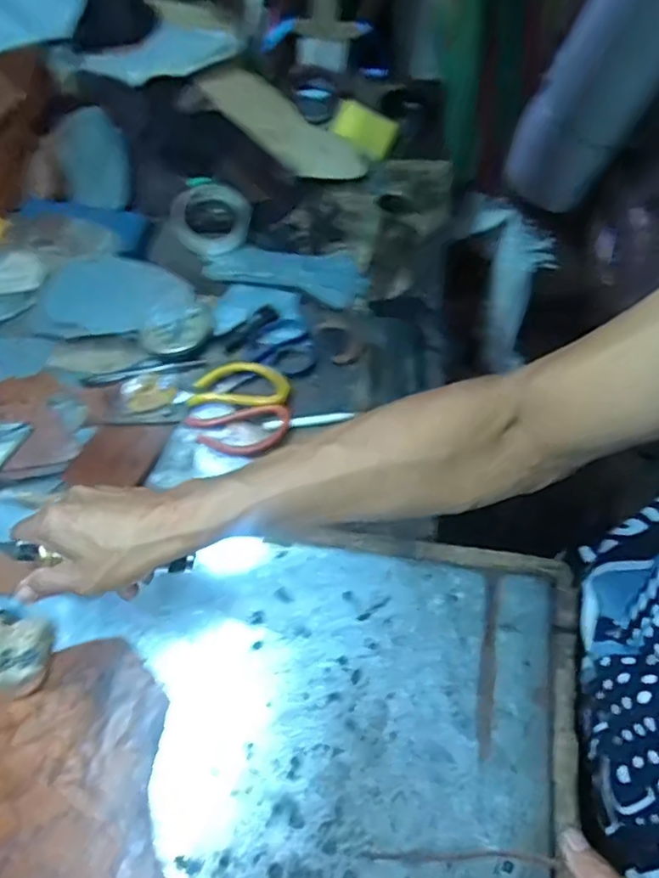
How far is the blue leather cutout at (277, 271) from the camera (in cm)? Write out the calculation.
Endpoints: (211, 258), (364, 294)
Physical span ≈ 19.1 cm
Span in the image = √((364 − 211)² + (294 − 258)²) = 157 px
Focal length ≈ 600 px
Depth = focal length × physical span / span in the image = 600 × 19.1 / 157 = 73.0 cm
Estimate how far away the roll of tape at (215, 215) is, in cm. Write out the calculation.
Endpoints: (169, 220), (250, 220)
Physical span ≈ 10.0 cm
Span in the image = 250 − 169 = 81 px
Depth = focal length × physical span / span in the image = 600 × 10.0 / 81 = 74.1 cm
